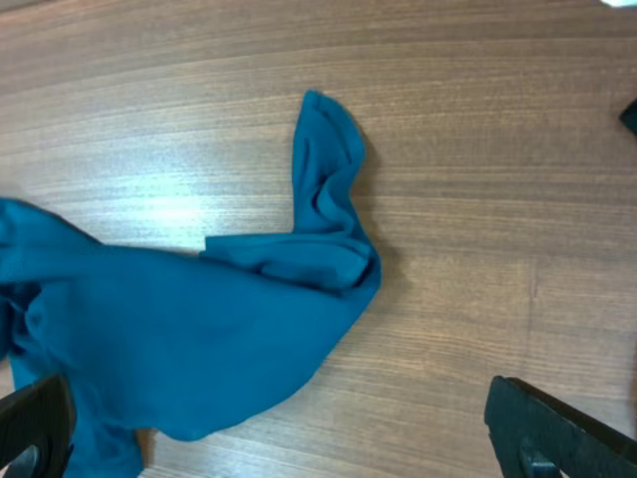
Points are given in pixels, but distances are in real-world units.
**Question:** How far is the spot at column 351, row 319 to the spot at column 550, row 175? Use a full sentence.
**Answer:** Measured in 3D, the distance from the spot at column 351, row 319 to the spot at column 550, row 175 is 7.5 inches.

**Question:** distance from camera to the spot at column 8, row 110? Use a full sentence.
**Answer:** Measured from the camera, the spot at column 8, row 110 is 19.2 inches away.

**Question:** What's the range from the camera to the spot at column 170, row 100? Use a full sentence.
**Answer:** The range from the camera to the spot at column 170, row 100 is 16.9 inches.

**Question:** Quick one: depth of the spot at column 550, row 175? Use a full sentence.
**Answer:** In this image, the depth of the spot at column 550, row 175 is roughly 13.4 inches.

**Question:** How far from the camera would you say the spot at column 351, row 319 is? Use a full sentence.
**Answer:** The spot at column 351, row 319 sits 14.1 inches from the camera.

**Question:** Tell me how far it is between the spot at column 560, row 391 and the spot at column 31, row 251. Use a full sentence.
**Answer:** The vector from the spot at column 560, row 391 to the spot at column 31, row 251 has a length of 20.6 inches.

